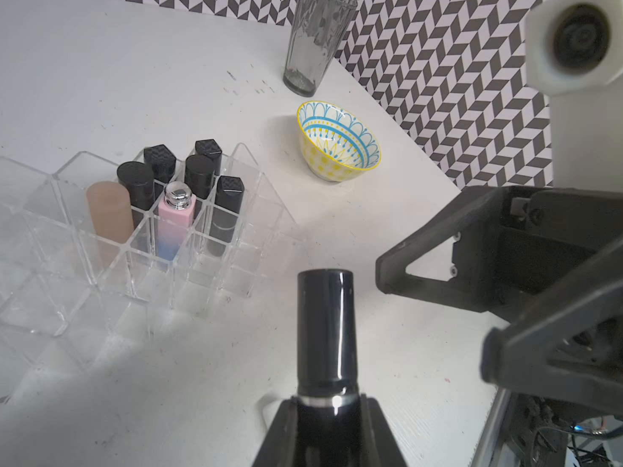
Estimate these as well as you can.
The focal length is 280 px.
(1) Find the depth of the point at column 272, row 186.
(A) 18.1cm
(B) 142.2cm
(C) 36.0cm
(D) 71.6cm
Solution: (C) 36.0cm
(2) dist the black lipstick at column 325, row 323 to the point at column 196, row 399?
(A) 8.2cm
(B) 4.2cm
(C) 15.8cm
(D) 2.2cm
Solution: (C) 15.8cm
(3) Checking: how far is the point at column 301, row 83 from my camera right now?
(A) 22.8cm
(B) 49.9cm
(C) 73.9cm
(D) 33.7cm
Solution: (B) 49.9cm
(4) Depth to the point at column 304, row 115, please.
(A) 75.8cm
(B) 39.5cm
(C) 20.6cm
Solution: (B) 39.5cm
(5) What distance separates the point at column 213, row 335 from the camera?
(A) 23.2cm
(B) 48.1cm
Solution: (A) 23.2cm
